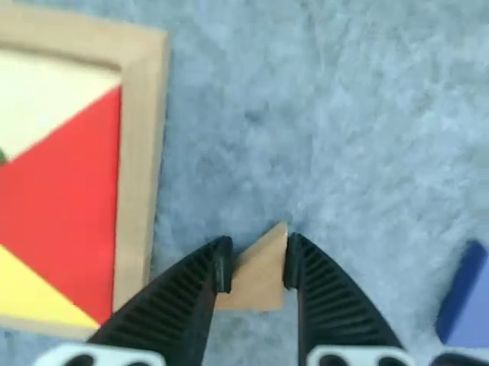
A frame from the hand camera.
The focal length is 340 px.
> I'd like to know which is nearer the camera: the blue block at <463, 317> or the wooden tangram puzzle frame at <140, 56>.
Going with the wooden tangram puzzle frame.
